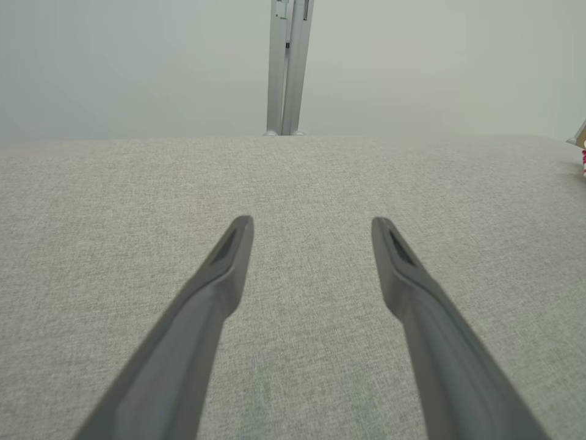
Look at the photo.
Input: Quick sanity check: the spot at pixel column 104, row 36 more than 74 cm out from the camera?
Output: No.
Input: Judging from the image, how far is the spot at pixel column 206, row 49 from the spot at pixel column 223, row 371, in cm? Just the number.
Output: 57.0
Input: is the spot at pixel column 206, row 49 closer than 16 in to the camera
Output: No.
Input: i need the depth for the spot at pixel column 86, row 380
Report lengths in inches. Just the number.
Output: 5.6
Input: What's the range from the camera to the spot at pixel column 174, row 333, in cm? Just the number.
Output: 6.4
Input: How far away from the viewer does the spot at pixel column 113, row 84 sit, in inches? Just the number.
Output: 21.6
